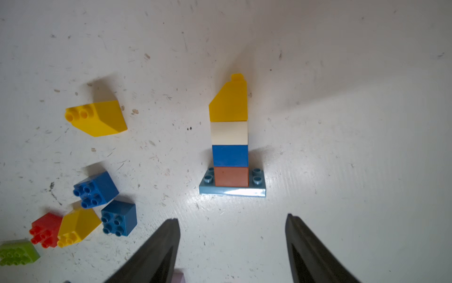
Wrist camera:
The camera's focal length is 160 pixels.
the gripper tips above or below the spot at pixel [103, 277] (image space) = above
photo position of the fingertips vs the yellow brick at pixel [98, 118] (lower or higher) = lower
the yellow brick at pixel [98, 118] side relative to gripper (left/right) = left
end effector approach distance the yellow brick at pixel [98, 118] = 7.6 cm
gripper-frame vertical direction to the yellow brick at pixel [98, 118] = up
